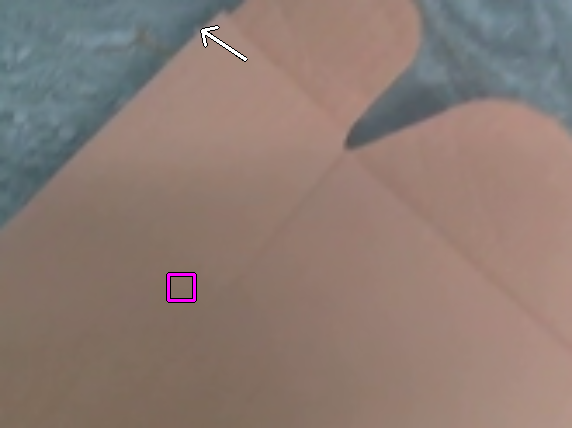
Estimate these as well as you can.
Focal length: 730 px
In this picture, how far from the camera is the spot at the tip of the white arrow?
7.1 inches or so.
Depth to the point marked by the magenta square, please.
Estimated at 6.4 inches.
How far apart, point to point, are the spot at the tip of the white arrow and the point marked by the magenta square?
Best guess: 2.4 inches.
